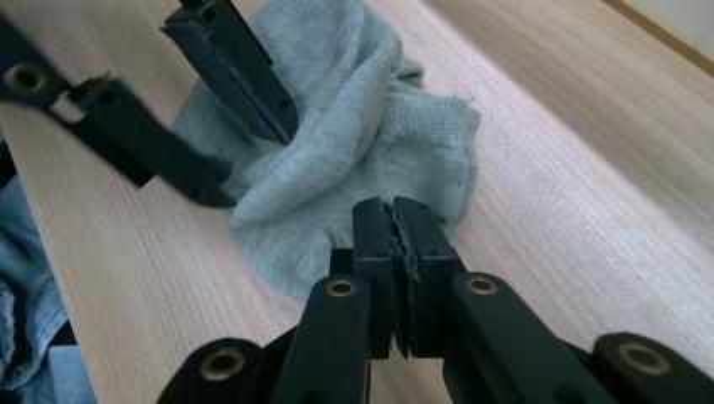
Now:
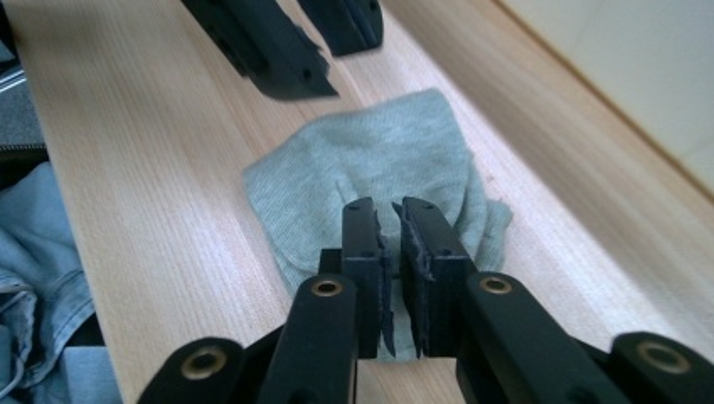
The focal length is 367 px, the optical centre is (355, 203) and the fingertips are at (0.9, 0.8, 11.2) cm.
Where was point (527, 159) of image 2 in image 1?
[513, 72]
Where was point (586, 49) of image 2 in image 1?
out of view
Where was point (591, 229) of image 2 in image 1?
[593, 142]
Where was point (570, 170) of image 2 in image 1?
[563, 79]
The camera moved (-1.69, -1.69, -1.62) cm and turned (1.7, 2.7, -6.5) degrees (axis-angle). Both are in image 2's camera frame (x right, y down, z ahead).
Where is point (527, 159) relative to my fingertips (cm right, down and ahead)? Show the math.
Match in image 1: (513, 72)
Lens distortion: small
With the camera's turn undone = (513, 72) rotated by (-1.7, -2.7, 6.5) degrees = (504, 104)
Parallax in y = 104 - 159 = -55 px
Pixels from centre = 104 - 203 = -99 px
Depth = (focal length * move down - pixels from centre * move ahead) / parallax = (367 * (-1.69) - (-99) * (-1.62)) / (-55) = (-620.23 - 160.38) / (-55) = -780.61 / (-55) = 14.2 cm
Right of the camera = (x - centre x) * depth / focal length = (527 - 355) * 14.2 / 367 = 6.7 cm
Down from the camera = (y - centre y) * depth / focal length = (159 - 203) * 14.2 / 367 = -1.7 cm
From the fingertips = (right, down, depth) - fingertips = (6.7, -1.7, 14.2) - (0.9, 0.8, 11.2) = (5.8, -2.5, 3.0) cm
Between the fingers? no
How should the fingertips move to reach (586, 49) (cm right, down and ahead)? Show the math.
Match in image 1: out of view, so can't triangulate
Estimated depth ≈ 14.1 cm
Right of the camera ≈ 9.0 cm
Down from the camera ≈ -6.0 cm
From the fingertips = (right, down, depth) - fingertips = (9.0, -6.0, 14.1) - (0.9, 0.8, 11.2) = (8.1, -6.8, 2.9) cm
Between the fingers? no
